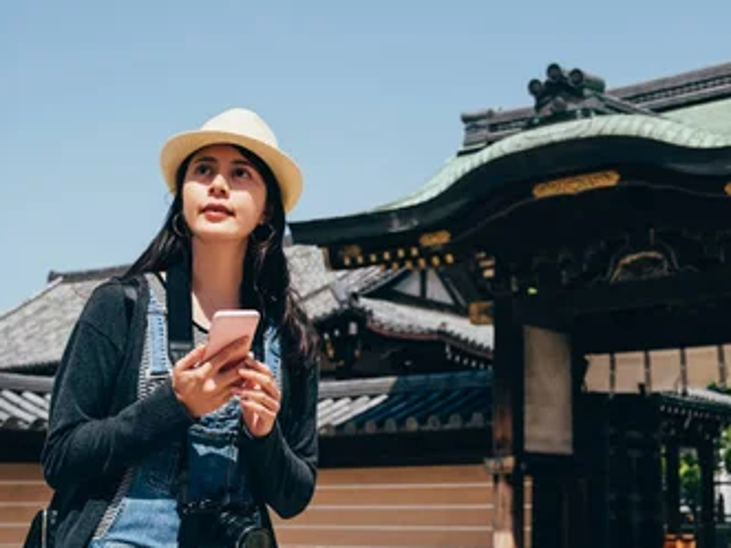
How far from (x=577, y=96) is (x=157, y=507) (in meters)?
10.3

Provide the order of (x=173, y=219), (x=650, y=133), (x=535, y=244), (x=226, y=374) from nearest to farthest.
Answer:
(x=226, y=374) → (x=173, y=219) → (x=650, y=133) → (x=535, y=244)

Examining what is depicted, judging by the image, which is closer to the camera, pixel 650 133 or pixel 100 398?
pixel 100 398

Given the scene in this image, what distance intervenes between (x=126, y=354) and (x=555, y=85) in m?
10.2

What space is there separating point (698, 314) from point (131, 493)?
11853mm

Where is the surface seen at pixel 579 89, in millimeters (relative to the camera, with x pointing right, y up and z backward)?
(2115, 1819, -12206)

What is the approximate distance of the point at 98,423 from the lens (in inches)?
96.2

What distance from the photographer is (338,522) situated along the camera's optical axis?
15146mm

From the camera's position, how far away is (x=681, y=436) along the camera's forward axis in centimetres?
2520

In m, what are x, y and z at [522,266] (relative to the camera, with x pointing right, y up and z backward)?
(1.69, 0.08, -13.25)

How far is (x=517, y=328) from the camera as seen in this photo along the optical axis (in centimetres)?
1307

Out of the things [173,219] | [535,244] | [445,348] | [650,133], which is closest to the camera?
[173,219]

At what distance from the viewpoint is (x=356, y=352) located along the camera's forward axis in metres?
20.5

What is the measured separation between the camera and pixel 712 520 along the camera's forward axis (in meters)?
29.7

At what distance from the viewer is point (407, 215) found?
497 inches

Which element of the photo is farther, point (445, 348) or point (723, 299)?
point (445, 348)

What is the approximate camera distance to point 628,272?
12.6m

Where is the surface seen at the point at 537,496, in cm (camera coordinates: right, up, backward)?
(189, -244, -1344)

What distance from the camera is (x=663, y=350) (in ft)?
46.1

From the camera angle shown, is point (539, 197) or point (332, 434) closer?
point (539, 197)

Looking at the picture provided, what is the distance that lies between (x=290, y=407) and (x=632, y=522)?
1232 cm

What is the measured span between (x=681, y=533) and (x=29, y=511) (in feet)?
56.6

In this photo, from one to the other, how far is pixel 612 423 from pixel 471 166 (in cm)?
412
